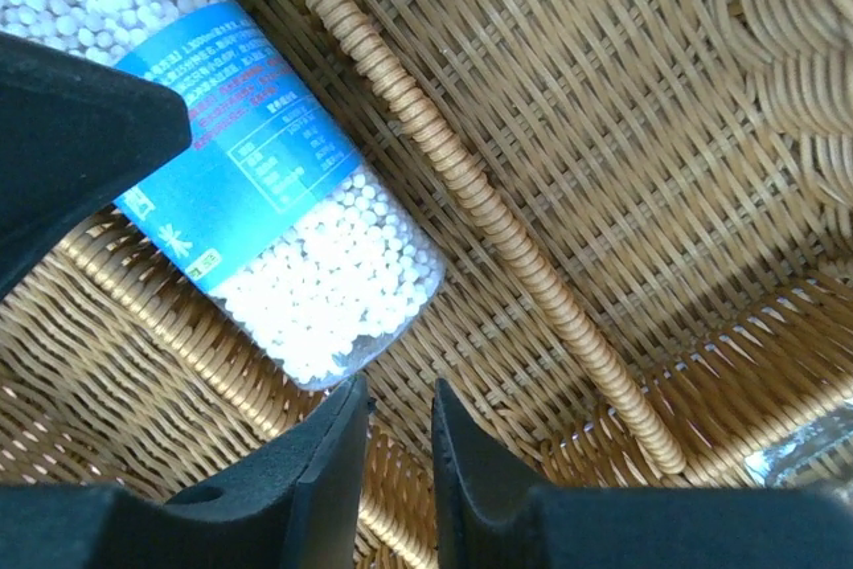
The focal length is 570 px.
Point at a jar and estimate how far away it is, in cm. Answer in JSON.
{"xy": [269, 212], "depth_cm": 13.5}
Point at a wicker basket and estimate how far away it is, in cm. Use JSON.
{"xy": [685, 185], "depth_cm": 19.1}
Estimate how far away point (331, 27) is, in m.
0.13
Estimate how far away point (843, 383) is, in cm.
16.0
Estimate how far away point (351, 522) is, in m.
0.12
